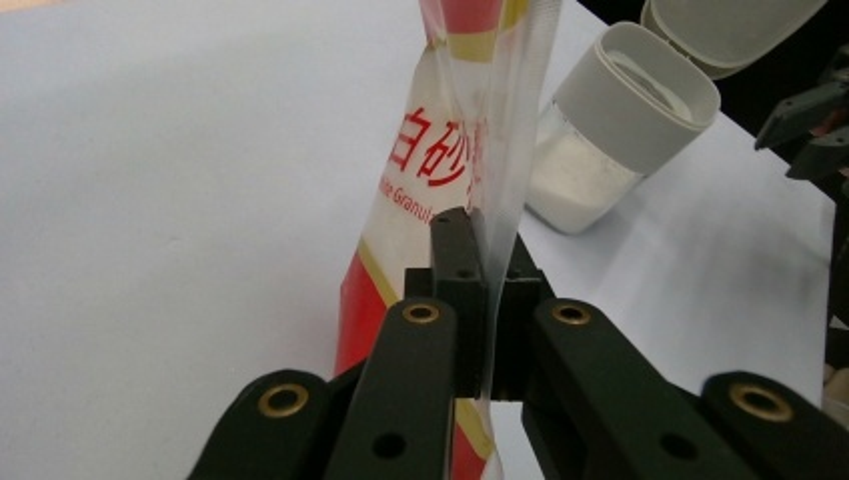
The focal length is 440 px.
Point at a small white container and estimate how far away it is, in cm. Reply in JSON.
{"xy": [635, 105], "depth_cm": 21.0}
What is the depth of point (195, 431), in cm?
16.0
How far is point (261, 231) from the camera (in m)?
0.212
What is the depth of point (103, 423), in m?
0.151
